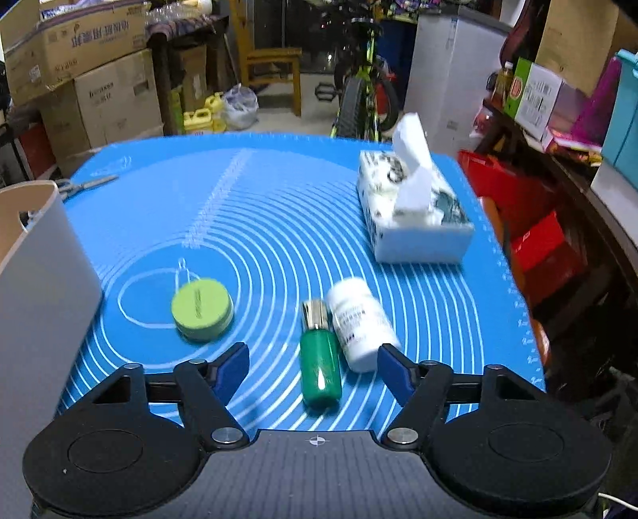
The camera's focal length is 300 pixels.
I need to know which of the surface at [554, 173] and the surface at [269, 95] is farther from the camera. the surface at [269, 95]
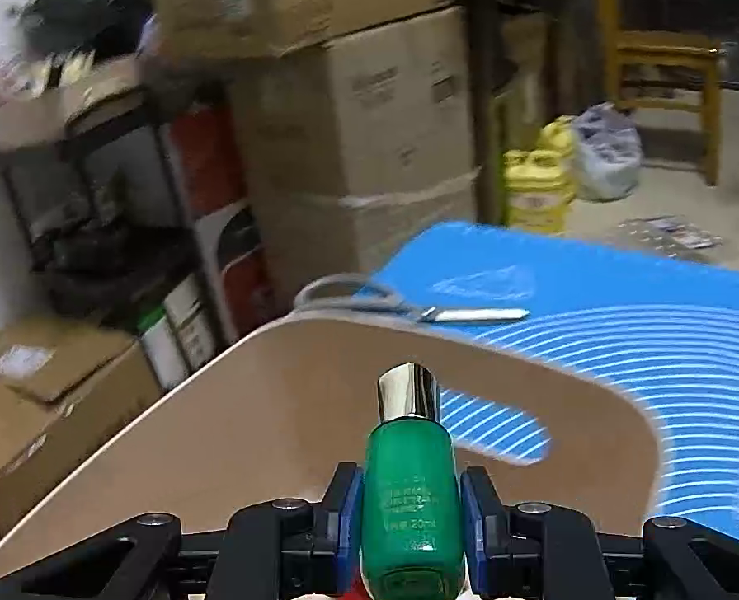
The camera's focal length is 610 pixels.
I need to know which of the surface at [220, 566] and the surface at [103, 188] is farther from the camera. the surface at [103, 188]
